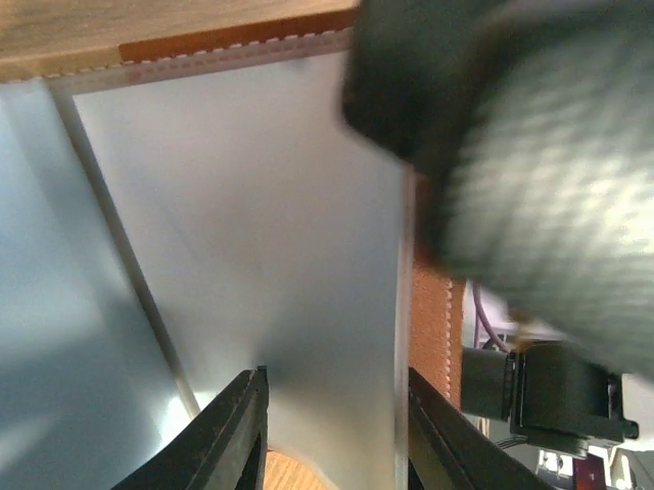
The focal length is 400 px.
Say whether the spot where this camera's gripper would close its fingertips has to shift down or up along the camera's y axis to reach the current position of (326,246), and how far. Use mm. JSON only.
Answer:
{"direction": "up", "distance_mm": 35}

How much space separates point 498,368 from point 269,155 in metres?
0.347

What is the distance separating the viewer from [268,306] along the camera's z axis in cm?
9.6

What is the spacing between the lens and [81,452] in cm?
9.0

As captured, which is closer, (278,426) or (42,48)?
(42,48)

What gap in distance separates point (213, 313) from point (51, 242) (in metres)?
0.039

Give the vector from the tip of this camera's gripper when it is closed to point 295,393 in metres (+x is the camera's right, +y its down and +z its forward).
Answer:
(-0.008, 0.003, 0.008)

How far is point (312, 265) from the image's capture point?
87 mm

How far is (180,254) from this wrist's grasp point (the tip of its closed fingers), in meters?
0.049

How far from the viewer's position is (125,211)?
0.098 m

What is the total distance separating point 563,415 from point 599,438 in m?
0.026

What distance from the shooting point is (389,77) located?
0.047 meters

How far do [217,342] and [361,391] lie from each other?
0.041 meters

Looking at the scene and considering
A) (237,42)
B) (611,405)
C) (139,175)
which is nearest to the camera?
(237,42)

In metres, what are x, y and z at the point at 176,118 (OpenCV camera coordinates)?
(-0.031, -0.027, 0.082)

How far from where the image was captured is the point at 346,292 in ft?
0.286

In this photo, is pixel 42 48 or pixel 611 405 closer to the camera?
pixel 42 48

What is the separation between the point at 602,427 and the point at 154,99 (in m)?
0.368

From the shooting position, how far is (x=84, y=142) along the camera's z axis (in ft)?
0.298

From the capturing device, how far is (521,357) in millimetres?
353

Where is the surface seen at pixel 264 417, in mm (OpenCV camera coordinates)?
(-15, 41, 98)

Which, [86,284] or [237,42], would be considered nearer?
[237,42]

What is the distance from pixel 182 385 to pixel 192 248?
5.2 cm

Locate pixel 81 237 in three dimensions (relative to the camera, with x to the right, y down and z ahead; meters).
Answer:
(-0.056, -0.003, 0.091)

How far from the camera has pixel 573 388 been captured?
316mm

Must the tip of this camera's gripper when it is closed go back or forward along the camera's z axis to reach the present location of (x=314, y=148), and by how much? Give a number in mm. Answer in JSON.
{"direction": "back", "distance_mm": 19}

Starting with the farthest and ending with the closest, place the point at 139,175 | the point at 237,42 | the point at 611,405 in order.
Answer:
the point at 611,405 > the point at 139,175 > the point at 237,42
